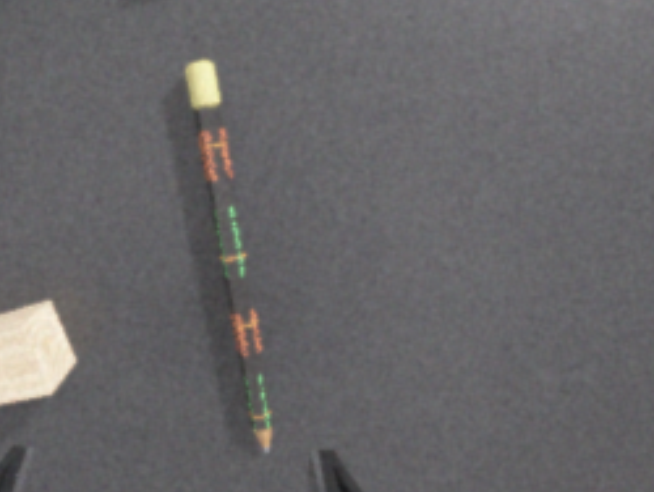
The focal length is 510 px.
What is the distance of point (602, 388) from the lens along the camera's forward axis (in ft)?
0.571

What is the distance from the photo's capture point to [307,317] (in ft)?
0.502

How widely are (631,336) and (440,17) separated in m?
0.133

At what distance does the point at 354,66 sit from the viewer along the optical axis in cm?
13.6

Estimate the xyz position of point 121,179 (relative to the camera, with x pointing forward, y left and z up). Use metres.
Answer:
(0.136, 0.058, 0.020)

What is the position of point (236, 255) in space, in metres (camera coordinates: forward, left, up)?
(0.138, 0.025, -0.003)

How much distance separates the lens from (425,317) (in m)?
0.157

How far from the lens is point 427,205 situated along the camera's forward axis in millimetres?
148

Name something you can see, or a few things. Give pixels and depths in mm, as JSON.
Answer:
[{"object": "block", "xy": [1, 359], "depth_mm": 123}, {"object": "pencil", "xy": [231, 244], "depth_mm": 138}]

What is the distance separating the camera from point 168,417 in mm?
157

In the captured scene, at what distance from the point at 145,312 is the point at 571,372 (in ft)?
0.496

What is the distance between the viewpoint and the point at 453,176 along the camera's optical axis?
14.7 centimetres

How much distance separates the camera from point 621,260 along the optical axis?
161mm
